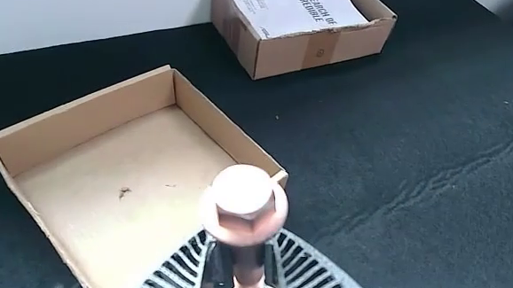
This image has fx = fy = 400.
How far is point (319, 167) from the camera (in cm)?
37.8
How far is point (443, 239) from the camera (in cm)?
35.7
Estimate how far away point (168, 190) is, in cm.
31.7
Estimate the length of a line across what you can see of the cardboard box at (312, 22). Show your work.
Actual size ~ 20.1 cm
Edge pixels: (219, 32), (394, 14)
Size in pixels = sqrt((394 - 219)**2 + (32 - 14)**2) = 176 px
